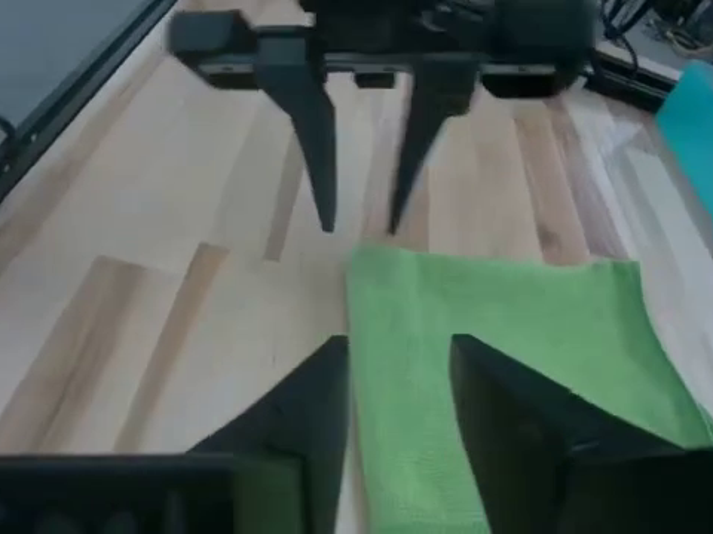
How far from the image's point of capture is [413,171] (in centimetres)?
21.9

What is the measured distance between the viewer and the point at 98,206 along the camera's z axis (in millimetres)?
258

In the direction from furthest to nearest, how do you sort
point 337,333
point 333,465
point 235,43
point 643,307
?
point 643,307
point 337,333
point 235,43
point 333,465

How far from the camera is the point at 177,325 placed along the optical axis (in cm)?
22.9

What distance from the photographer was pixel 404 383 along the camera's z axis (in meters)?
0.25

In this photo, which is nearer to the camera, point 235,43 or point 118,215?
point 235,43

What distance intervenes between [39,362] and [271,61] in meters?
0.16

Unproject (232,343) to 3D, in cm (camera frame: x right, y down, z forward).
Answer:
(-6.0, 3.7, 23.2)

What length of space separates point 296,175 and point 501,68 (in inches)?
6.17

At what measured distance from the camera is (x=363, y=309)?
0.27 m

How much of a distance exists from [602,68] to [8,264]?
628 millimetres

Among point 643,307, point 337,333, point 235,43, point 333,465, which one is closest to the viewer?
point 333,465

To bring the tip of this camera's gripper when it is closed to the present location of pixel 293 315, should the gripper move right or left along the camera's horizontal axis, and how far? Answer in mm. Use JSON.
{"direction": "left", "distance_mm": 43}

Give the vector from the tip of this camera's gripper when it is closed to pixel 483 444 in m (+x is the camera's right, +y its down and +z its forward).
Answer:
(0.013, 0.013, -0.023)

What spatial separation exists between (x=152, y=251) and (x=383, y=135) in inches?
8.29

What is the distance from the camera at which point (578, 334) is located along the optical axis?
1.017 ft

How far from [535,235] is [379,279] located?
147 millimetres

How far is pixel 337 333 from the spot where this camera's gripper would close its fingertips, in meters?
0.15

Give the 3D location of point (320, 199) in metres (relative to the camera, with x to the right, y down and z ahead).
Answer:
(-0.018, -0.033, 0.234)

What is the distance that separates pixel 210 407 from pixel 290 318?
62 mm

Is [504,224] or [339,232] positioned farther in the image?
[504,224]

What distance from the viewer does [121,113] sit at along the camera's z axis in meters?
0.31

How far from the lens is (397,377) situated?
0.25m

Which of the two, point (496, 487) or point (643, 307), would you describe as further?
point (643, 307)

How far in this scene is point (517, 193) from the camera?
39.5cm

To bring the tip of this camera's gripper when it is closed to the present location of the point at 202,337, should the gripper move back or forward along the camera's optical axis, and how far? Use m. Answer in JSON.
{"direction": "forward", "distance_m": 0.120}

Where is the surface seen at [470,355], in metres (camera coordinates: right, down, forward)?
(0.022, 0.017, 0.093)
